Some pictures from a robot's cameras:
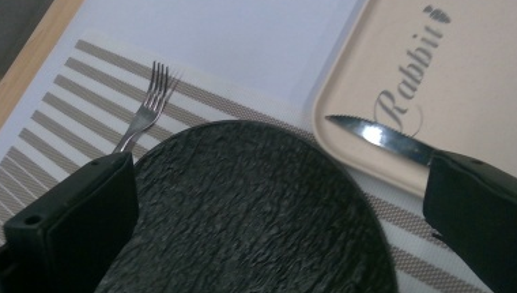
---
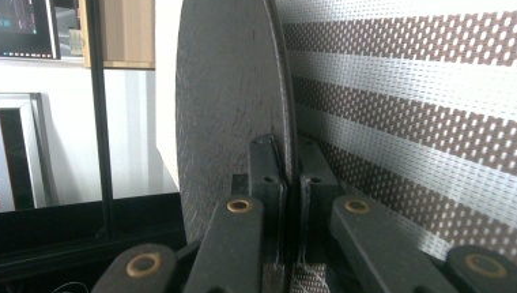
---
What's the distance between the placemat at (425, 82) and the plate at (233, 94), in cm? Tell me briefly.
My estimate is 10.0 centimeters.

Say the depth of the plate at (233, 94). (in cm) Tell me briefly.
Its depth is about 16.2 centimeters.

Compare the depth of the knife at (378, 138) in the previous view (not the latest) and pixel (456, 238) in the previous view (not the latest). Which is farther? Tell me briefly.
The knife at (378, 138) in the previous view (not the latest), by depth.

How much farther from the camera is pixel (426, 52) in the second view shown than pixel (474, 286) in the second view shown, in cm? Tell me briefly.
3.0 centimeters, approximately.

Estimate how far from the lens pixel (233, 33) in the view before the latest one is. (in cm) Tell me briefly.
Pixel (233, 33) in the view before the latest one sits about 26.3 centimeters away.

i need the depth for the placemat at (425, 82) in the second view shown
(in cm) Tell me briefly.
8.3 centimeters, roughly.

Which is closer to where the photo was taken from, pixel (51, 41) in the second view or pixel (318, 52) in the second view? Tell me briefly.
Pretty sure it's pixel (318, 52) in the second view.

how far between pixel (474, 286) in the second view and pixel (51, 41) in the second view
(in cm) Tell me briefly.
I'd say 190.3 centimeters.

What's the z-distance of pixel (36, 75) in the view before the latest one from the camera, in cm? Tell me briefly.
Roughly 32.5 centimeters.

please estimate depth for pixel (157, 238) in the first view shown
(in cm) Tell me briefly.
The depth is 21.2 centimeters.

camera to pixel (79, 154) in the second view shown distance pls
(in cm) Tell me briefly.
130.8 centimeters from the camera.

